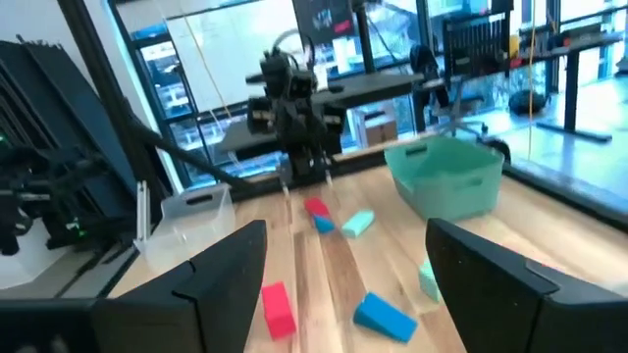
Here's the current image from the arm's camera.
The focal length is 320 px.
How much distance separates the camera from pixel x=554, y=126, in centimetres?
Approximately 317.9 centimetres.
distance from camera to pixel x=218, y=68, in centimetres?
Approximately 323.6 centimetres.
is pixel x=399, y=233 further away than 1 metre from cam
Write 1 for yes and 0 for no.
0
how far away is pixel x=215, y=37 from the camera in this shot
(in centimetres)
Approximately 313.2 centimetres.
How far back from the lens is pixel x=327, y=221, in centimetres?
Approximately 56.9 centimetres.
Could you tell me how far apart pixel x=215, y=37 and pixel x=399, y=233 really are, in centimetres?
Approximately 323.3 centimetres.
